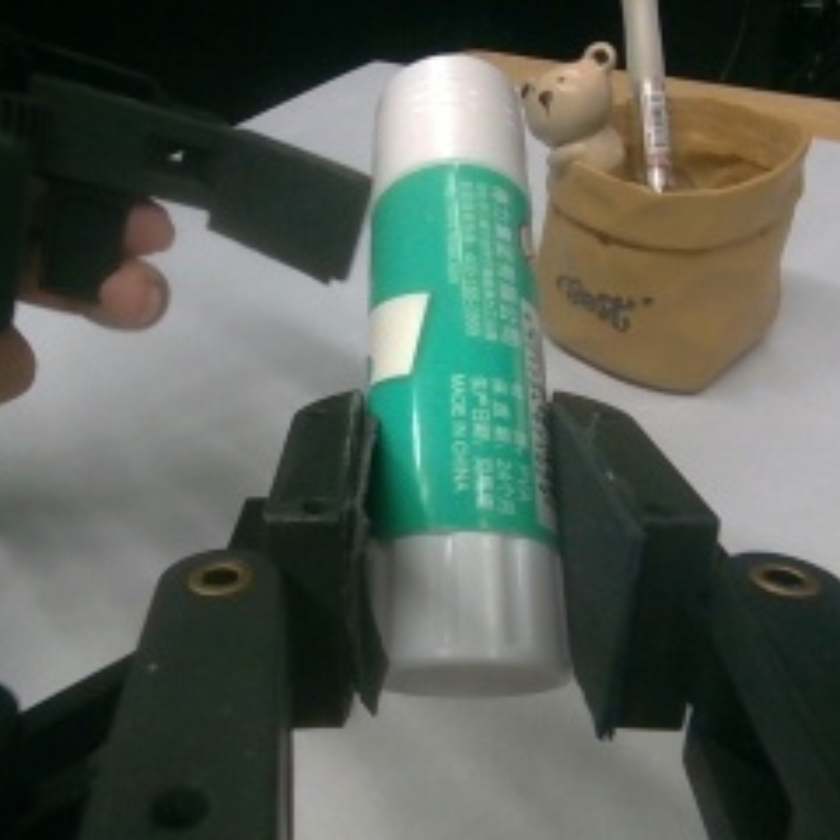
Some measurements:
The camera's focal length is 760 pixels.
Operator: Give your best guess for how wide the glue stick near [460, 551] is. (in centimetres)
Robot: About 2 centimetres.
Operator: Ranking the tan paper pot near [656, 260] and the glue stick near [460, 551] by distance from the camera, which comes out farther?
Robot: The tan paper pot is the more distant one.
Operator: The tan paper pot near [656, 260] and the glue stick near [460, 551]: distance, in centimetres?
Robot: Best guess: 18 centimetres.
